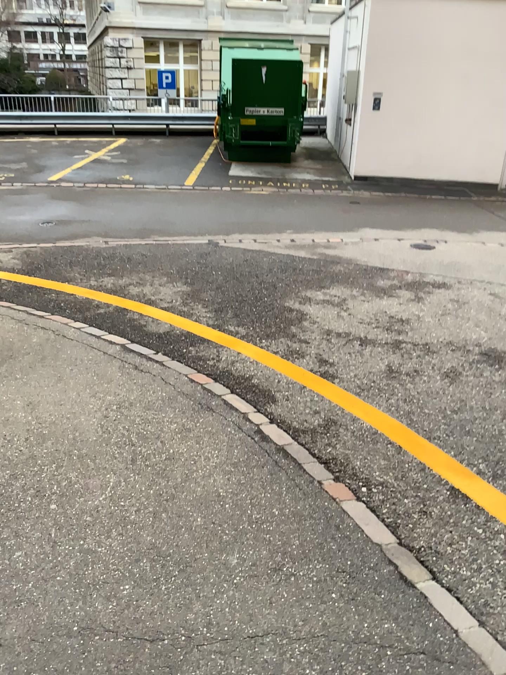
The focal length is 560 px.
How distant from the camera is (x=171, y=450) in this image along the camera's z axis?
274 centimetres

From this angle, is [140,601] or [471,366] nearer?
[140,601]

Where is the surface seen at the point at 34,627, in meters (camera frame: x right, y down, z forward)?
(-0.71, 0.96, 1.82)

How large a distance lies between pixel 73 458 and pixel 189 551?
826 millimetres

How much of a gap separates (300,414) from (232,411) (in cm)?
38

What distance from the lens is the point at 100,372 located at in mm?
3475

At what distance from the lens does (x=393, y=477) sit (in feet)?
8.67

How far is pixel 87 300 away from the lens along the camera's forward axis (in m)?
4.63

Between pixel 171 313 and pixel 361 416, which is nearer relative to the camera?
pixel 361 416

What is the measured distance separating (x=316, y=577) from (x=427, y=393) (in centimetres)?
168

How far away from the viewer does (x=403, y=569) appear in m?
2.09

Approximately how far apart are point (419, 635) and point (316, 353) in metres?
2.24

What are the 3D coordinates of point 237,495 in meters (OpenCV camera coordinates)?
(-0.06, 0.72, 2.45)

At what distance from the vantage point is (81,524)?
225cm

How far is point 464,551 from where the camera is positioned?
2.21m

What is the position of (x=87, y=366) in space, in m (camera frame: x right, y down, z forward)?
(-1.04, 0.23, 3.54)

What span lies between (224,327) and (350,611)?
2642 mm

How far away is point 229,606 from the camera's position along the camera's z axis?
6.28ft

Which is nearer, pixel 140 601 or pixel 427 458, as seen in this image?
pixel 140 601

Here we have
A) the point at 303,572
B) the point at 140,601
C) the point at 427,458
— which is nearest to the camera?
the point at 140,601

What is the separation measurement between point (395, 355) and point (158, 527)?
2223 millimetres

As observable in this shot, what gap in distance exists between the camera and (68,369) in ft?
11.5

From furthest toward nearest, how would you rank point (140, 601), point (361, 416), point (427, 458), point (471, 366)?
1. point (471, 366)
2. point (361, 416)
3. point (427, 458)
4. point (140, 601)
